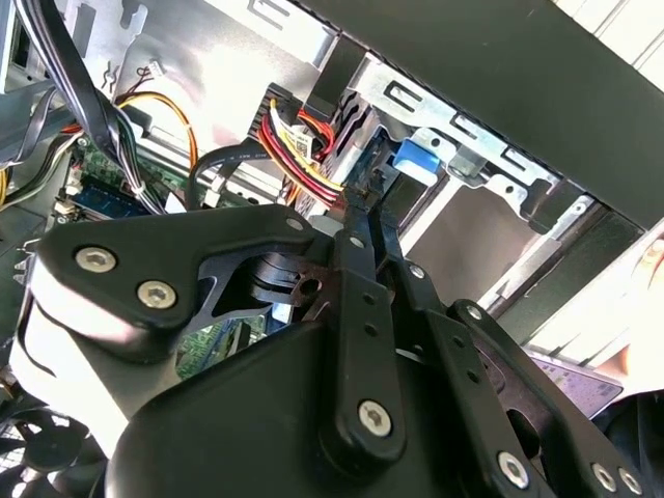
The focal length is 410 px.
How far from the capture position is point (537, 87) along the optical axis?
12.4 centimetres

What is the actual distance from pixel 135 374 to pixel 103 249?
2.3 cm

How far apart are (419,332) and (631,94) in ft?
0.334

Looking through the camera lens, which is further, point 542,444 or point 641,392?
point 641,392

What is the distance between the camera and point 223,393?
0.065 metres

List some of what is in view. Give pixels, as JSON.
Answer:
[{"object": "power wire", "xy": [296, 140]}]

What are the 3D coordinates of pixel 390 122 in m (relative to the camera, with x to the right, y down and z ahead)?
(0.023, -0.047, 0.156)

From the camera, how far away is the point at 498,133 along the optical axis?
0.134 m

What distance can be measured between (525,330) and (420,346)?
9.9 cm

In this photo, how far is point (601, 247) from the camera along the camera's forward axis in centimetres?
15.2

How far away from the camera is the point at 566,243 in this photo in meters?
0.155

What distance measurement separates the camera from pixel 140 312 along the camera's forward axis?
67 mm

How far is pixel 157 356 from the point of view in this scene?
0.231 ft

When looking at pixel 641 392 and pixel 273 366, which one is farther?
pixel 641 392

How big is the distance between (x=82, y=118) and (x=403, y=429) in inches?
7.42

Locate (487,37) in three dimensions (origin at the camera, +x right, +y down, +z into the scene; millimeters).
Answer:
(45, -60, 116)

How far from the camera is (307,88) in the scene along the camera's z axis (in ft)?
0.944
